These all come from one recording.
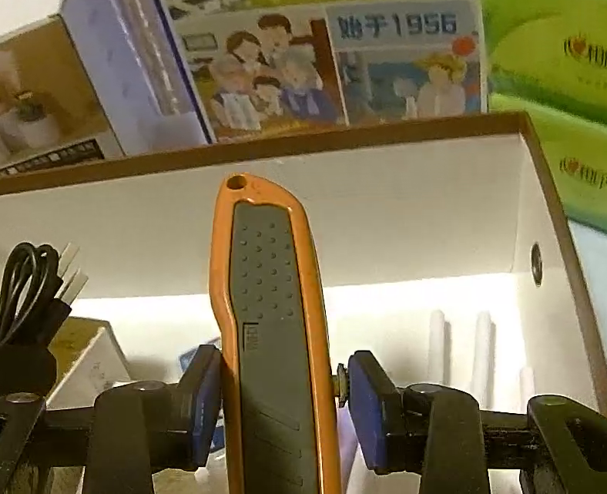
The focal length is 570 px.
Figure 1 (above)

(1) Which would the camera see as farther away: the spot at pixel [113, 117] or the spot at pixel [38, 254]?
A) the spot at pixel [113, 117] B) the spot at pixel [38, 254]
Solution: A)
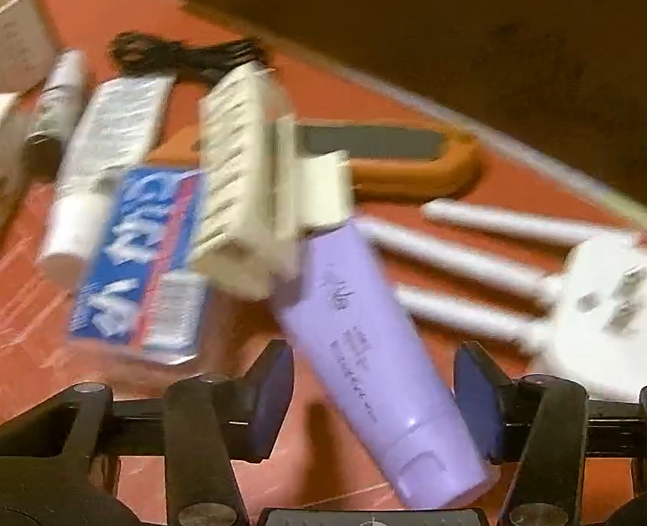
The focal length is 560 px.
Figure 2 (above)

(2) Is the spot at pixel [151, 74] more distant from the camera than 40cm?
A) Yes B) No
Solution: B)
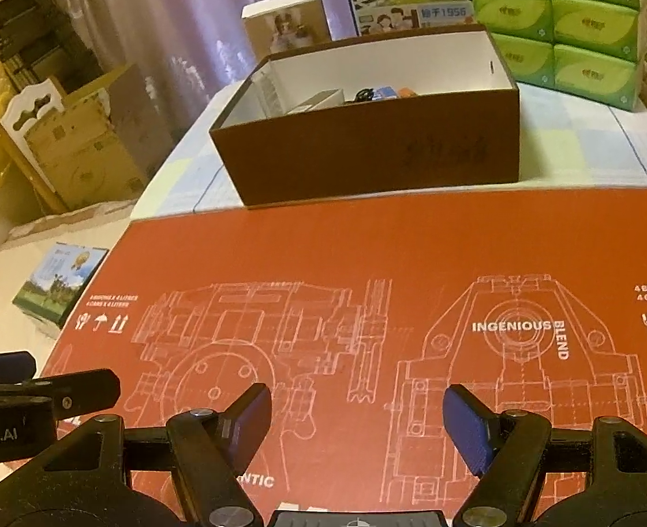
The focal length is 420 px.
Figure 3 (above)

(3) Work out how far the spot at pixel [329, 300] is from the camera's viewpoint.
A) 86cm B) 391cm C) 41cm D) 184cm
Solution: C)
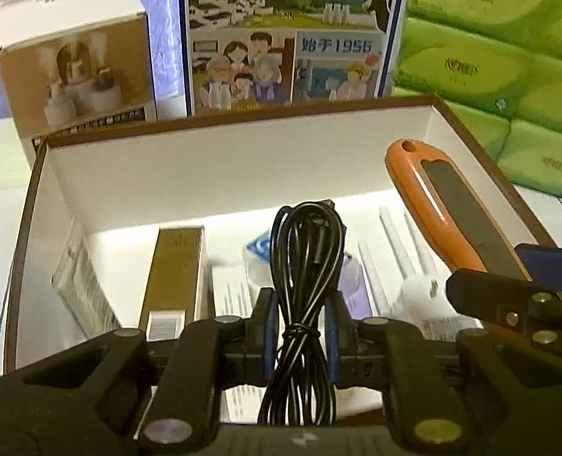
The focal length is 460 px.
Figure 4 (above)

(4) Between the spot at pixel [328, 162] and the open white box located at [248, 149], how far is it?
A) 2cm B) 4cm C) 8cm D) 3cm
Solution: C)
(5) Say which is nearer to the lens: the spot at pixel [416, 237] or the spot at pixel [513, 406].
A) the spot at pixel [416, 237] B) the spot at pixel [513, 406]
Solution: B)
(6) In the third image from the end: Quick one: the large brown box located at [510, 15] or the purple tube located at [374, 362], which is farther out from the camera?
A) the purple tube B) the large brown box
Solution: B)
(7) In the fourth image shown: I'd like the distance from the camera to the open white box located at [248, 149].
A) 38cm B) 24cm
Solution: A)
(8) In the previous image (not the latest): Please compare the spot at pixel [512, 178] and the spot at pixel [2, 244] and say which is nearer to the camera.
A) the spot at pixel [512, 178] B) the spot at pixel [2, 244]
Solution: A)
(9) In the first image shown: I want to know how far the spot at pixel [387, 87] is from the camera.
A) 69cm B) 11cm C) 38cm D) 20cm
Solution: C)
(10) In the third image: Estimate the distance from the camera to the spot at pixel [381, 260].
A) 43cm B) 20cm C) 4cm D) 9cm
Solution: A)
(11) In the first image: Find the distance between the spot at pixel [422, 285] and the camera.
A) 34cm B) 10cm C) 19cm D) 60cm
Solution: A)
